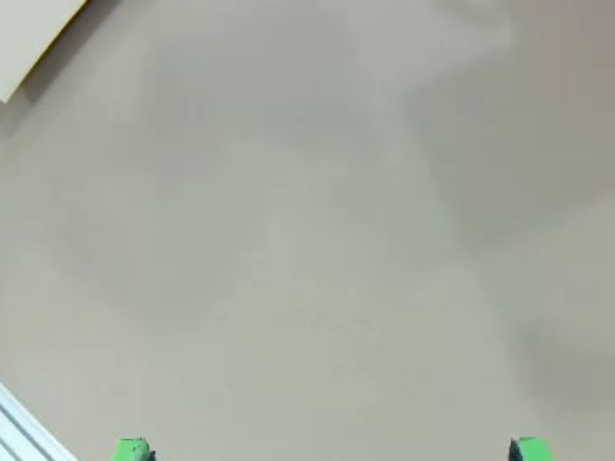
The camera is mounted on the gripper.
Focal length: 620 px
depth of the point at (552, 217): 412 millimetres
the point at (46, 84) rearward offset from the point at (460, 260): 107 millimetres
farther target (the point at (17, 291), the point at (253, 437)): the point at (17, 291)
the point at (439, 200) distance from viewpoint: 430 millimetres
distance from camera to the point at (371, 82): 457 millimetres
